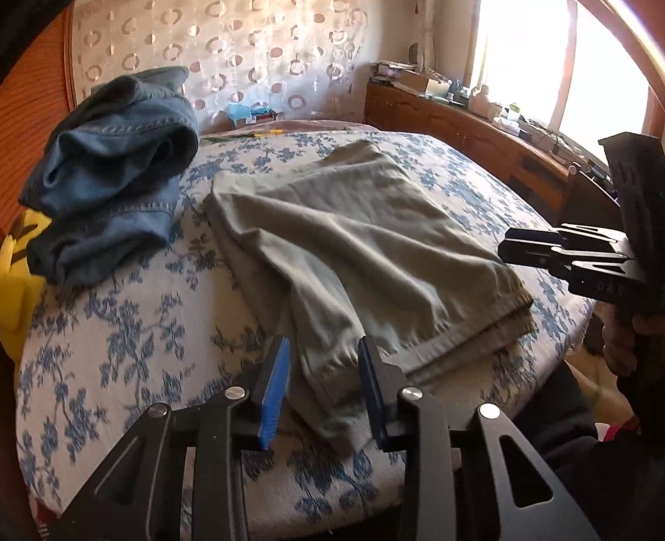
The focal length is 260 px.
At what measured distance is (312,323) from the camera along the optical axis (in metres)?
0.132

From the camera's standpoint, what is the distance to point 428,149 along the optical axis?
1.388ft

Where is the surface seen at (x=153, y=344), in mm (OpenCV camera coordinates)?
(-112, 46, 132)

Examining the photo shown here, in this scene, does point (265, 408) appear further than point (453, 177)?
No

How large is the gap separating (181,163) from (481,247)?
256 mm

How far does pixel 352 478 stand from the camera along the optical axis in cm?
9.7

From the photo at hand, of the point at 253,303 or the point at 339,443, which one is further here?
the point at 253,303

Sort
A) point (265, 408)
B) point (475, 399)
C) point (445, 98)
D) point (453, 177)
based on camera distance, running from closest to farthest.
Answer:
point (265, 408) < point (475, 399) < point (453, 177) < point (445, 98)

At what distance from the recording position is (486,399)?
0.128 meters

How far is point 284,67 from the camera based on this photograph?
153.4 centimetres

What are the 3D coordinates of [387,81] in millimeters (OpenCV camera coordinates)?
(460, -1525, 1692)

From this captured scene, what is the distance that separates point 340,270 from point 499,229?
21.8cm

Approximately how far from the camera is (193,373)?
125 mm

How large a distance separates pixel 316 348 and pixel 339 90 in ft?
7.377

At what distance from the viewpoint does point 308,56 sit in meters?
1.510

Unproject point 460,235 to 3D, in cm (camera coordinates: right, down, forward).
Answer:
(10.8, -3.0, 20.1)

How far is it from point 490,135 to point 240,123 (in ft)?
5.297

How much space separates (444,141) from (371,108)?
829 mm

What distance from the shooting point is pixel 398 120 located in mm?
1712

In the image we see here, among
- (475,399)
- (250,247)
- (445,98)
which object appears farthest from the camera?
(445,98)

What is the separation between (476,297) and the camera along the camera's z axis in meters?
0.162

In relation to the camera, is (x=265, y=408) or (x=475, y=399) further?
(x=475, y=399)

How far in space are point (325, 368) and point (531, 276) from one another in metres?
0.233
